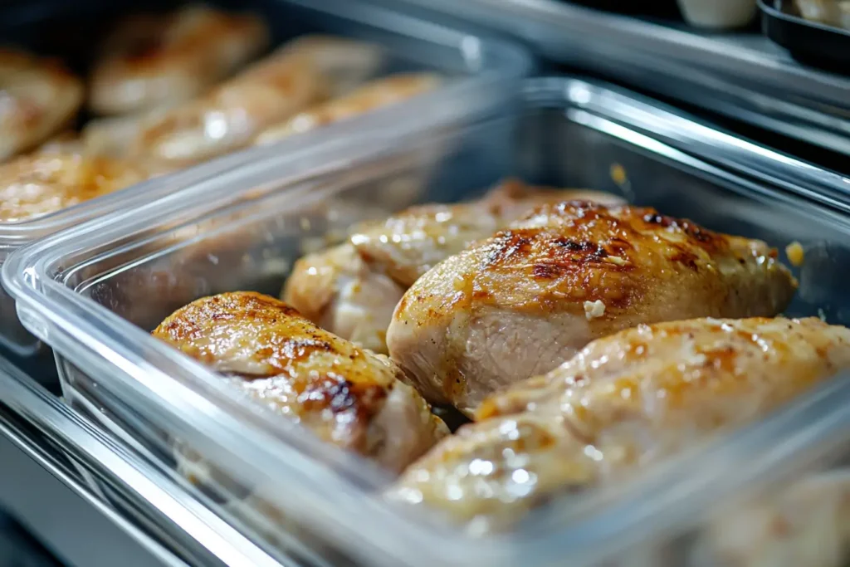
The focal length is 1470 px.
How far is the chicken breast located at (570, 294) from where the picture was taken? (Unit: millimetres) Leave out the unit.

500

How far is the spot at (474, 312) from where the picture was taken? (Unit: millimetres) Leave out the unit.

508

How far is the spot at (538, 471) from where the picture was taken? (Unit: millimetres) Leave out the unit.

423

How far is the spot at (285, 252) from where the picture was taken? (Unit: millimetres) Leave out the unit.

631

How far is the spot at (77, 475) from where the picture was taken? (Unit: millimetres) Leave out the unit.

537

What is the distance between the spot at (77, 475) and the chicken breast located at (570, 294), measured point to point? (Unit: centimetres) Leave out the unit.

19.3

